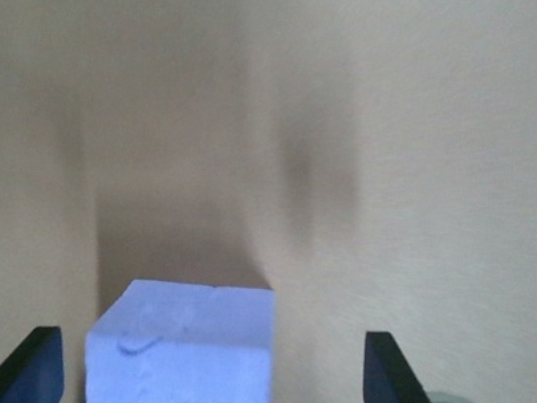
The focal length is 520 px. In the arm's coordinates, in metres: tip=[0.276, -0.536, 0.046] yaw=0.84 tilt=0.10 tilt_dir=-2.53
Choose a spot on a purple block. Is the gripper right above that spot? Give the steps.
Purple block: pixel (179, 353)
Where the gripper would land: (214, 357)
Gap right in the image ≈ -0.011 m
Gap up in the image ≈ 0.001 m
Image right, in the arm's axes = (cos(yaw), sin(yaw)) = (cos(0.84), sin(0.84)) = (0.667, 0.745)
Image up, in the arm's axes = (-sin(yaw), cos(yaw)) = (-0.745, 0.667)
Move = gap right × image right + gap up × image up = -0.011 × (0.667, 0.745) + 0.001 × (-0.745, 0.667) = (-0.008, -0.008) m
Target = tip + move = (0.276, -0.536) + (-0.008, -0.008) = (0.268, -0.544) m
Distance to move = √((-0.008)² + (-0.008)²) = 0.011 m
Lined up (within 0.02 m)? 0.011 < 0.02, so yes
